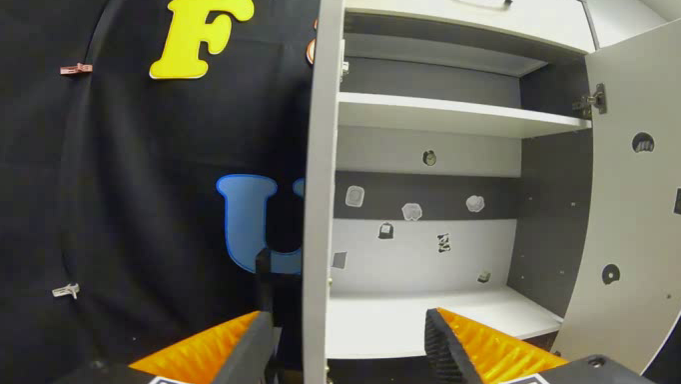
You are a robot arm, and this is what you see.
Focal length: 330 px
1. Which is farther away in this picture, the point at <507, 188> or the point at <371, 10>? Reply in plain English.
From the camera's viewpoint, the farther of the point at <507, 188> and the point at <371, 10> is the point at <507, 188>.
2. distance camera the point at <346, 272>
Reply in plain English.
Along the camera's viewing axis, the point at <346, 272> is 0.722 m out.
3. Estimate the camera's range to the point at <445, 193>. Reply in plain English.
The depth of the point at <445, 193> is 0.706 m.
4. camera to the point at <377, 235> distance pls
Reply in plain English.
The depth of the point at <377, 235> is 0.715 m.
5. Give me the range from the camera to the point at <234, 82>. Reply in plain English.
The point at <234, 82> sits 0.676 m from the camera.
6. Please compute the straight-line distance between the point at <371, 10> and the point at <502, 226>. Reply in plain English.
The 3D distance between the point at <371, 10> and the point at <502, 226> comes to 0.643 m.
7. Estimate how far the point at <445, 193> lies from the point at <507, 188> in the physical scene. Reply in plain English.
The Euclidean distance from the point at <507, 188> to the point at <445, 193> measures 0.165 m.
